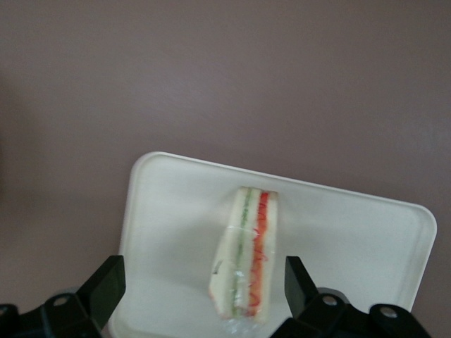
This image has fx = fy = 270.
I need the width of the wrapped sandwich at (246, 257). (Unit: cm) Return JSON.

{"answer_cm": 6.3}

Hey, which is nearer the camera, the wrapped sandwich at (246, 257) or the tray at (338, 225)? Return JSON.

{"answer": "wrapped sandwich"}

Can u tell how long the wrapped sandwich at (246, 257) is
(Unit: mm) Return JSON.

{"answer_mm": 141}

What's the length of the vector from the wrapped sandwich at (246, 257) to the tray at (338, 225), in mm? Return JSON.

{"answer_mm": 137}

